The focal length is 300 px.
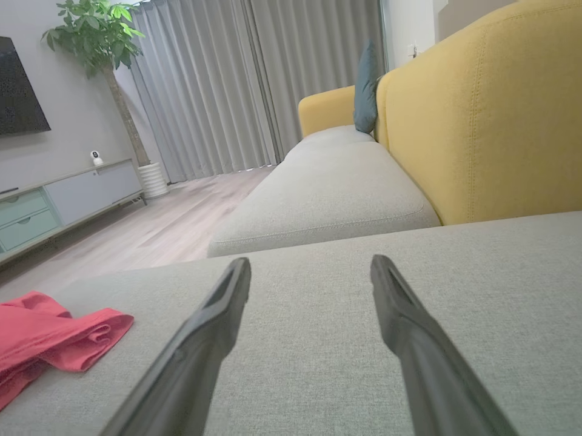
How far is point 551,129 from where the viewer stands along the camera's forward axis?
471 millimetres

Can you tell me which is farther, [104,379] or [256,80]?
[256,80]

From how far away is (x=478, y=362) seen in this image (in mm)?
207

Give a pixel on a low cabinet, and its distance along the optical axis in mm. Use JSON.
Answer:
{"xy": [28, 205], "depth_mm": 2099}

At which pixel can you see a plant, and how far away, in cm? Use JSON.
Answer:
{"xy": [94, 30], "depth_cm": 300.5}

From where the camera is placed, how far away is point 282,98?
3.729 metres

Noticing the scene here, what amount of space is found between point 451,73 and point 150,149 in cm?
411.1

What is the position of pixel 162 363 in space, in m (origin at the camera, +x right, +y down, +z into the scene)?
(-0.030, 0.034, 0.069)

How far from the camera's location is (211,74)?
148.93 inches

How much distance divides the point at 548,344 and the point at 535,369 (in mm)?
30

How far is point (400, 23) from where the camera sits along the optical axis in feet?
7.862

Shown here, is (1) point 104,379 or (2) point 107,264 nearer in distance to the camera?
(1) point 104,379

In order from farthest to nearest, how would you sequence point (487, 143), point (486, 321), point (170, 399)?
point (487, 143)
point (486, 321)
point (170, 399)

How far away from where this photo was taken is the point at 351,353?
24.3 centimetres

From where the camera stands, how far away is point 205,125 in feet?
13.126

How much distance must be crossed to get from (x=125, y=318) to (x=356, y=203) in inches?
20.09

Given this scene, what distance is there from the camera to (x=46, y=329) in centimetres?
33.3

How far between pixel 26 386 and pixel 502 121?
74.2cm

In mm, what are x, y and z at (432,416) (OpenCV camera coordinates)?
(29, 40, 56)
